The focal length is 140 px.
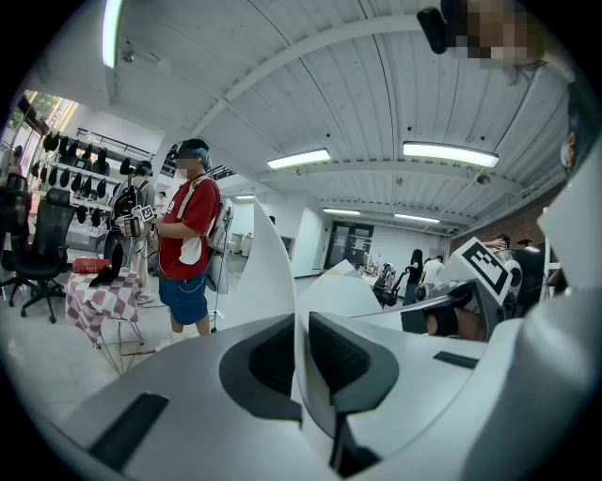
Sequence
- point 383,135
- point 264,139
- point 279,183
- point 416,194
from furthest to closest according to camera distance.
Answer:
point 279,183 → point 416,194 → point 264,139 → point 383,135

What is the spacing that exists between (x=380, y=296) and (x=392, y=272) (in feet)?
4.544

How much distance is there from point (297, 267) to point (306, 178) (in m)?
2.797

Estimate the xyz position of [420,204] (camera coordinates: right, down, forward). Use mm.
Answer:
(3166, -1045, 3133)

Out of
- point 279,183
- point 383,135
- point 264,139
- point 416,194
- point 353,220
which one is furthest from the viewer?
point 353,220

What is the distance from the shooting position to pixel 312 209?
4814 mm

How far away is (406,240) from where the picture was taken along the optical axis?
14.906ft

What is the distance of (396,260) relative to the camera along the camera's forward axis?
4.664m

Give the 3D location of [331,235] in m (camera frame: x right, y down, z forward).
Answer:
(1.134, -0.306, 5.695)

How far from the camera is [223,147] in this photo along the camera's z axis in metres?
2.666

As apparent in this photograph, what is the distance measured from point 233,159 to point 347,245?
4.722m

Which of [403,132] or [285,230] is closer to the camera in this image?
[403,132]

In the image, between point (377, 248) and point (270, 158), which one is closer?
point (270, 158)

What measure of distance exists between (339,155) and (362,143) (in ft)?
1.821

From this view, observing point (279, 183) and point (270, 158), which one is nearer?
point (270, 158)

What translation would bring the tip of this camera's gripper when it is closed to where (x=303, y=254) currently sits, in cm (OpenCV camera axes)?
(-1.8, 33.6, 473.5)

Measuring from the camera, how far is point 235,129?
2.066 meters

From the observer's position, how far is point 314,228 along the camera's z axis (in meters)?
5.115

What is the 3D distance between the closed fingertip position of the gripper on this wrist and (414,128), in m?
2.413

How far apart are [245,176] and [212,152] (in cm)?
106.5

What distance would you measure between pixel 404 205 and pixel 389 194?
0.751 metres

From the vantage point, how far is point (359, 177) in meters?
2.946

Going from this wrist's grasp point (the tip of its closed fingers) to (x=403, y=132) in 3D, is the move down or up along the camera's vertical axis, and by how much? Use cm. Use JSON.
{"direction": "up", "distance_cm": 157.1}

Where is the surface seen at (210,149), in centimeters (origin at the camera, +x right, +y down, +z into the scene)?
(-216.2, -216.2, 259.2)

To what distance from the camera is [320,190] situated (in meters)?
4.237

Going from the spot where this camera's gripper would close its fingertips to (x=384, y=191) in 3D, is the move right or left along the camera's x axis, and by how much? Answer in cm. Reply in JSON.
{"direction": "right", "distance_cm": 202.7}

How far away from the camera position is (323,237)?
552.3 cm
